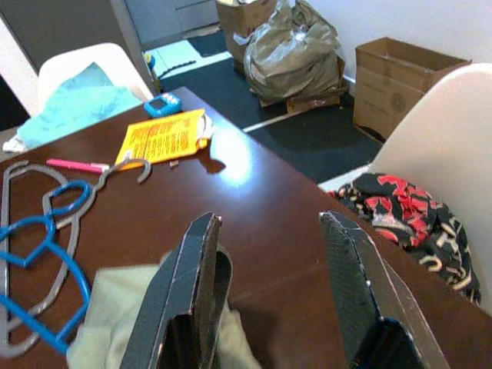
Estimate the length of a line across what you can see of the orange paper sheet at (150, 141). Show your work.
True size: about 13.8 cm
Endpoints: (120, 149), (203, 130)
Size in pixels = sqrt((203 - 120)^2 + (149 - 130)^2) = 85 px
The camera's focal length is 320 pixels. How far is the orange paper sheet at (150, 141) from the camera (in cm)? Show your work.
Depth = focal length * true size / size in pixels = 320 * 13.8 / 85 = 52.0 cm
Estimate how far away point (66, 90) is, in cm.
84.6
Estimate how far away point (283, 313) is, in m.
0.25
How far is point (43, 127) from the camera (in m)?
0.73
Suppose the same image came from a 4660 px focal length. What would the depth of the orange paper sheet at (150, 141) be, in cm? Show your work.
Depth = focal length * true size / size in pixels = 4660 * 13.8 / 85 = 756.6 cm
